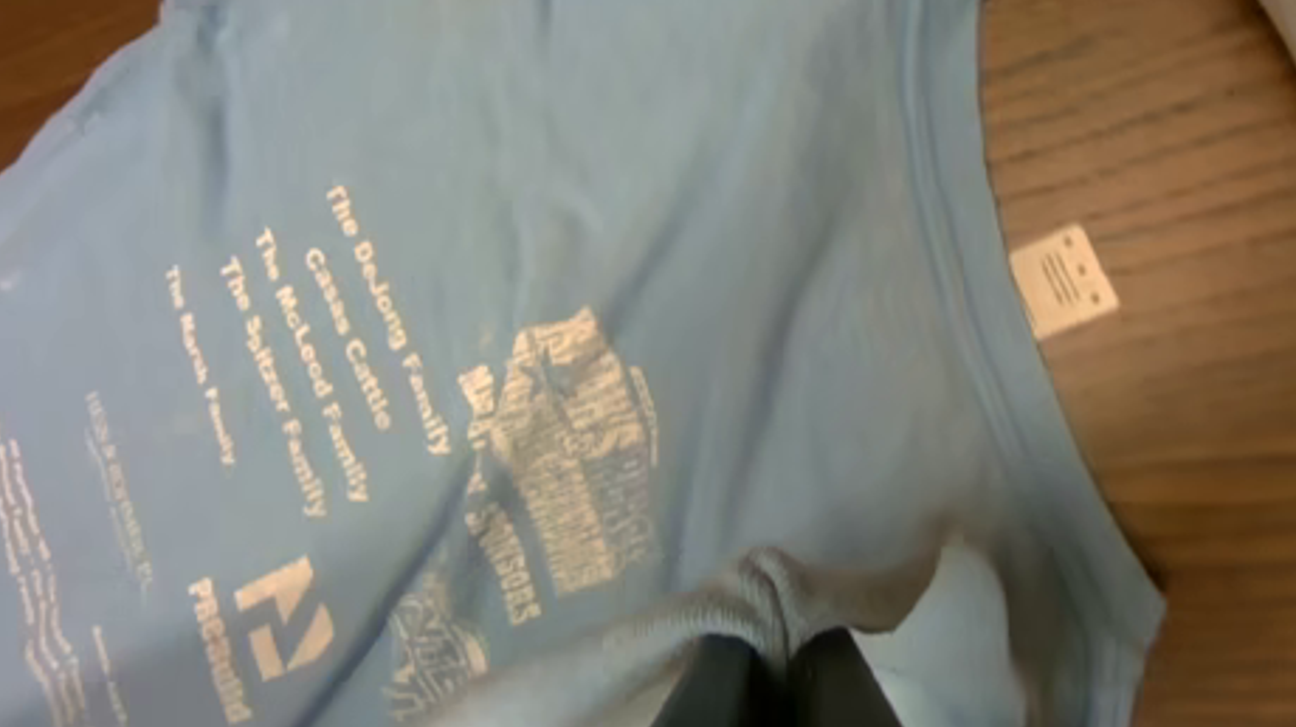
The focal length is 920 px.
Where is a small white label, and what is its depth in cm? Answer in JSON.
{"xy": [1066, 280], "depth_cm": 25.7}
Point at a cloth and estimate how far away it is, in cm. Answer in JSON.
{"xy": [505, 195], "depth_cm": 32.0}
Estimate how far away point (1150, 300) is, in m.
0.249
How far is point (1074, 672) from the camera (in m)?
0.249
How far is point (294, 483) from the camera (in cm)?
34.4
